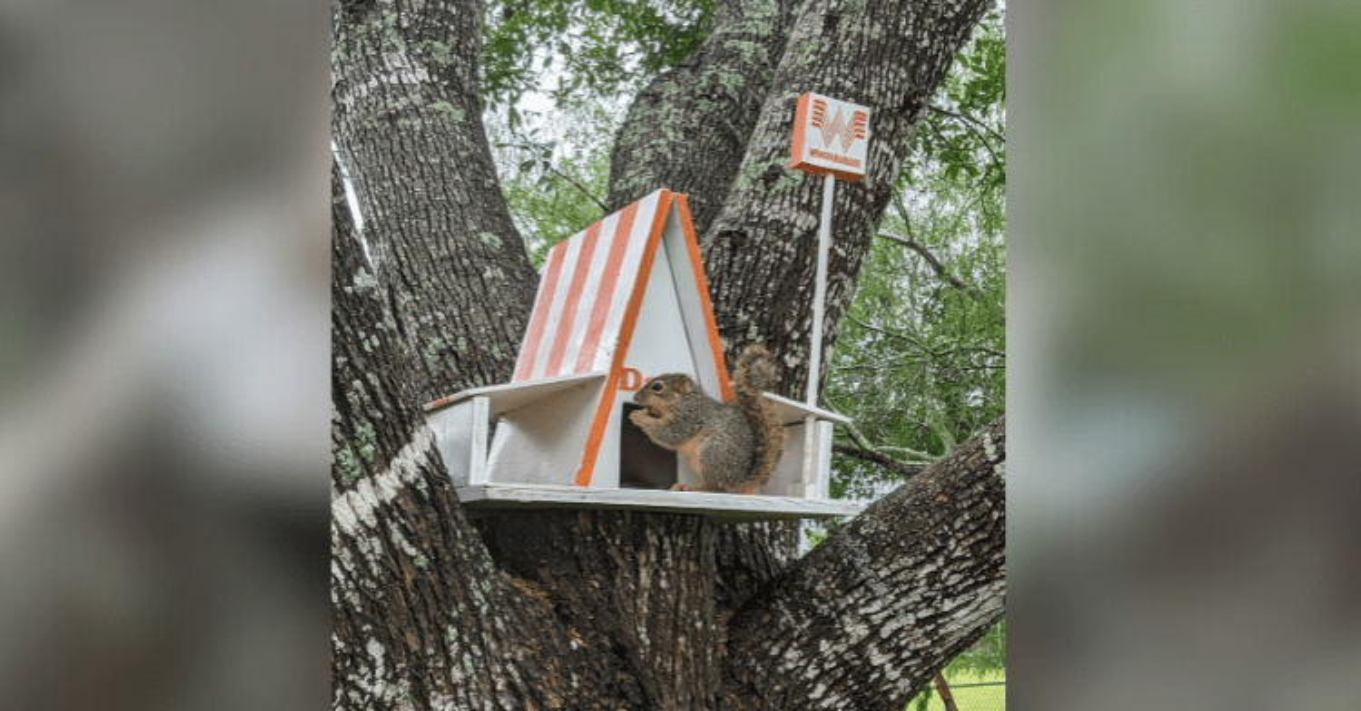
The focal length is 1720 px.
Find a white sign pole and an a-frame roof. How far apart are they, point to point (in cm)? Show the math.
White sign pole: at (830, 158), depth ≈ 264.6 cm
A-frame roof: at (612, 292), depth ≈ 247.3 cm
Difference in the image plane ≈ 39.2 cm
Depth difference = 264.6 - 247.3 = 17.3 cm
Total distance = √(difference in the image plane² + depth difference²) = √(39.2² + 17.3²) = 42.8 cm
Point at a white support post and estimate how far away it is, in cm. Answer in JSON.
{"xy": [815, 336], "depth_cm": 260.5}
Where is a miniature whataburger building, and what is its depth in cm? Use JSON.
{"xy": [596, 379], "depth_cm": 238.6}
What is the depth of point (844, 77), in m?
2.977
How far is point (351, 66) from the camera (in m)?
3.112
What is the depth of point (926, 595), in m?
2.570
